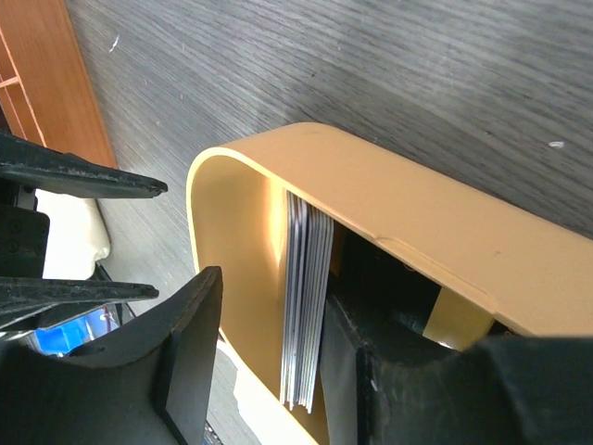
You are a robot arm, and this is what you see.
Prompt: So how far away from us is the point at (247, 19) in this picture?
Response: 15.2 cm

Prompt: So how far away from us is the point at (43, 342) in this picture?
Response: 58.2 cm

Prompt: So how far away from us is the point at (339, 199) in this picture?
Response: 9.3 cm

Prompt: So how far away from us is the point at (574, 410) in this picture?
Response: 3.2 cm

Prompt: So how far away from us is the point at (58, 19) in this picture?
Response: 28.6 cm

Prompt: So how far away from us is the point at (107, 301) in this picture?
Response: 17.0 cm

